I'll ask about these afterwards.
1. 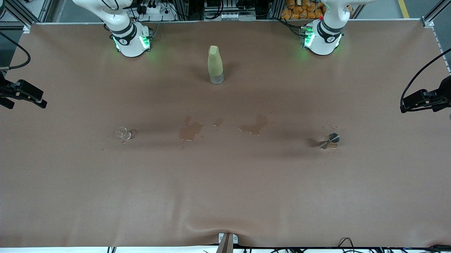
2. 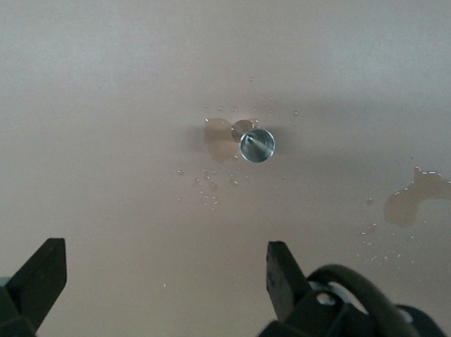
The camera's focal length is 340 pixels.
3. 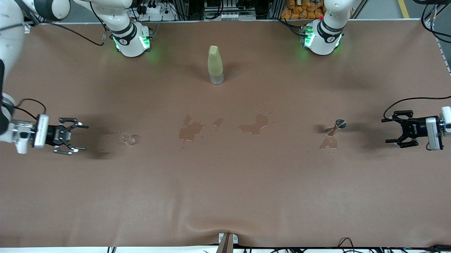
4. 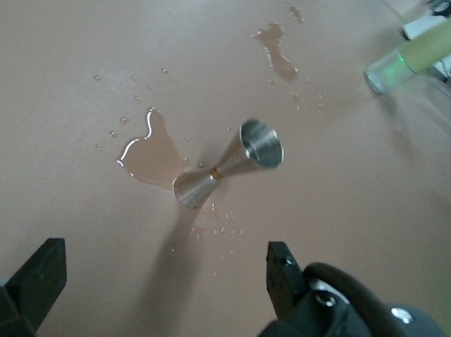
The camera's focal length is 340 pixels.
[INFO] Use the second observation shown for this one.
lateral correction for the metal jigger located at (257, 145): 10.4 cm right.
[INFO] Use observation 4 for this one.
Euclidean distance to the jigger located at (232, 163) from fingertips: 16.0 cm.
